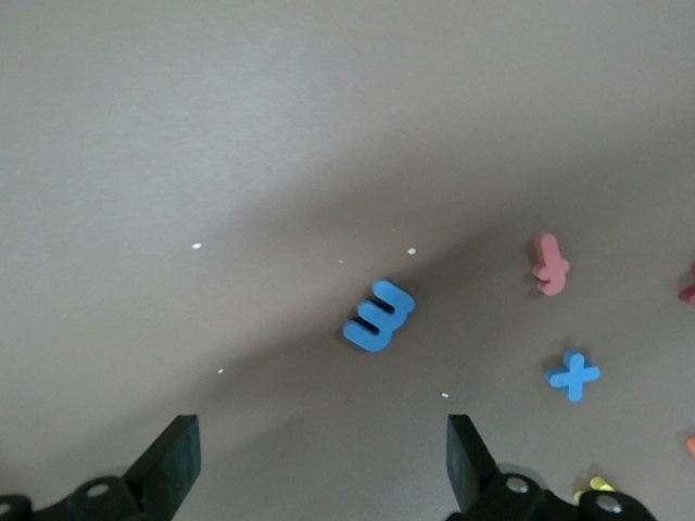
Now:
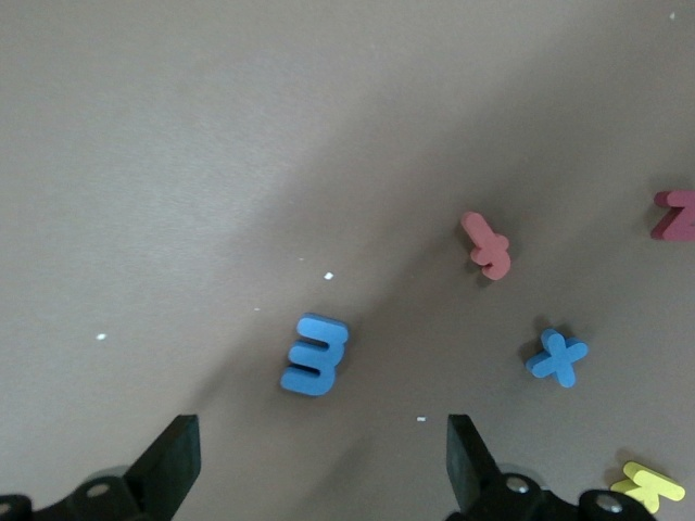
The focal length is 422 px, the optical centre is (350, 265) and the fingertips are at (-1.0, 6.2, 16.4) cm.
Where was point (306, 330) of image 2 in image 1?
[380, 292]
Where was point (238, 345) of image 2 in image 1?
[315, 288]
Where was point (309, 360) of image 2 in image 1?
[374, 318]
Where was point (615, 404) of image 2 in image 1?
[603, 425]
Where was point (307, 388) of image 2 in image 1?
[364, 342]
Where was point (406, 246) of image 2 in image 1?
[483, 246]
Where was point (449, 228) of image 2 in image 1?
[522, 242]
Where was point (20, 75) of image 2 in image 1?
out of view
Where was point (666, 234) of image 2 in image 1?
[692, 298]
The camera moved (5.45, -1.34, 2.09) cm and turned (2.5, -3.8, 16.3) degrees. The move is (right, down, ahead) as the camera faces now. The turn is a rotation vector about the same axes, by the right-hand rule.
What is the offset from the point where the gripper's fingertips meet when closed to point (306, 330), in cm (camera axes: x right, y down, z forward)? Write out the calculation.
Same point in image 1: (380, 292)
Lens distortion: small
Corrected for the turn = (380, 292) rotated by (-2.5, 3.8, -16.3) degrees = (417, 297)
Disparity in x = 417 - 306 = 111 px
Pixels from centre = 417 - 350 = 67 px
Depth = (focal length * move right - pixels from centre * move ahead) / disparity = (422 * 5.45 - 67 * 2.09) / 111 = (2299.9 - 140.03) / 111 = 2159.87 / 111 = 19.5 cm
Right of the camera = (x - centre x) * depth / focal length = (306 - 350) * 19.5 / 422 = -2.0 cm
Down from the camera = (y - centre y) * depth / focal length = (330 - 265) * 19.5 / 422 = 3.0 cm
Offset = (right, down, depth) - fingertips = (-2.0, 3.0, 19.5) - (-1.0, 6.2, 16.4) = (-1.0, -3.2, 3.1) cm
If I closed now, would that point be between the fingertips? no
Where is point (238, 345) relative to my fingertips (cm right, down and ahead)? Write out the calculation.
Same point in image 1: (315, 288)
Lens distortion: small
Corrected for the turn = (315, 288) rotated by (-2.5, 3.8, -16.3) degrees = (353, 311)
Disparity in x = 353 - 238 = 115 px
Pixels from centre = 353 - 350 = 3 px
Depth = (focal length * move right - pixels from centre * move ahead) / disparity = (422 * 5.45 - 3 * 2.09) / 115 = (2299.9 - 6.27) / 115 = 2293.63 / 115 = 19.9 cm
Right of the camera = (x - centre x) * depth / focal length = (238 - 350) * 19.9 / 422 = -5.3 cm
Down from the camera = (y - centre y) * depth / focal length = (345 - 265) * 19.9 / 422 = 3.8 cm
Offset = (right, down, depth) - fingertips = (-5.3, 3.8, 19.9) - (-1.0, 6.2, 16.4) = (-4.3, -2.4, 3.5) cm
If I closed now, would that point be between the fingertips? no
